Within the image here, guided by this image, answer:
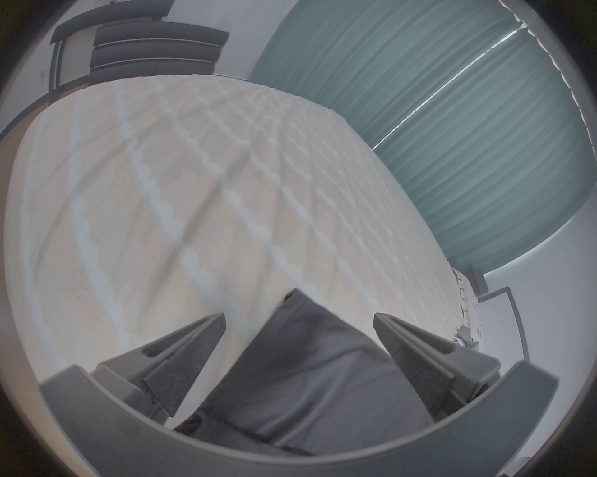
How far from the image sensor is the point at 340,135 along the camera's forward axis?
0.627 m

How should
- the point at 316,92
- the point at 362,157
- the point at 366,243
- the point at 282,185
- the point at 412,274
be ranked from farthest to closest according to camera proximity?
1. the point at 316,92
2. the point at 362,157
3. the point at 412,274
4. the point at 366,243
5. the point at 282,185

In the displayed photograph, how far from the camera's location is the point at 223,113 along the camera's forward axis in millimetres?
250

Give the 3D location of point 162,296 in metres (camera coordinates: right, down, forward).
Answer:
(-0.106, 0.046, 0.100)

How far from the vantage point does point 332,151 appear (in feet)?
1.460

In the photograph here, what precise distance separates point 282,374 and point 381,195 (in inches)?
22.33

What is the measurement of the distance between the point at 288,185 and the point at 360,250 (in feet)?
0.553

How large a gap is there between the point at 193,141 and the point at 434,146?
154.1cm

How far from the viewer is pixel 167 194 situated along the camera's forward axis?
0.132 metres

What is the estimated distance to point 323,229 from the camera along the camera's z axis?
9.61 inches

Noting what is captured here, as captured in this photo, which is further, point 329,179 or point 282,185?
point 329,179

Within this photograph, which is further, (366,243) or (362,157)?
(362,157)

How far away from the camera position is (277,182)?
23.1 centimetres

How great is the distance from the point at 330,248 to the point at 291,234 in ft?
0.217

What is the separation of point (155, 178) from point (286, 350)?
0.216 m

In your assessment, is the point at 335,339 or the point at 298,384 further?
the point at 335,339

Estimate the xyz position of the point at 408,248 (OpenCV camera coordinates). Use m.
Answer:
(0.347, 0.031, 0.448)

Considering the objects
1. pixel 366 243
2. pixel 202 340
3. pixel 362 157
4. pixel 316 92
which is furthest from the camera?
pixel 316 92

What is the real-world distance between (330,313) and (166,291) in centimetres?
16.5

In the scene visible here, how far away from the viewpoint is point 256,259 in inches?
6.39

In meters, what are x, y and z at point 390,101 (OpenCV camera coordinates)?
(0.737, -1.089, 0.924)

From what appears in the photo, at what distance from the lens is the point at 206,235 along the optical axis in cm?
14.3

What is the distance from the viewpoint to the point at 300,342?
141 millimetres
